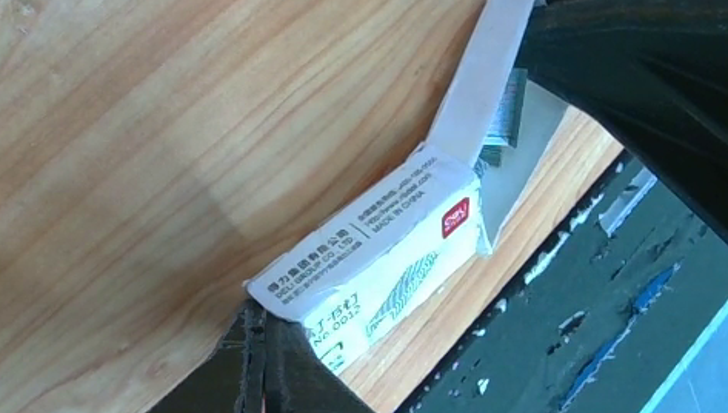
How far from the camera would you say the spot at (50, 344) is?
A: 19.7 inches
B: 4.7 inches
C: 9.7 inches
Answer: B: 4.7 inches
Camera distance of the spot at (108, 14)?
A: 9.5 inches
B: 4.4 inches
C: 2.0 inches
D: 20.6 inches
Answer: B: 4.4 inches
Give me the depth of the spot at (73, 345).
A: 7.8 inches
B: 4.9 inches
C: 12.4 inches
Answer: B: 4.9 inches
I need the depth offset of the spot at (624, 275) relative to the spot at (188, 134), please.
A: 4.8 inches
B: 2.9 inches
Answer: A: 4.8 inches
camera to the spot at (254, 136) distance pls
A: 2.7 inches
B: 3.8 inches
C: 1.9 inches
D: 5.4 inches
Answer: D: 5.4 inches
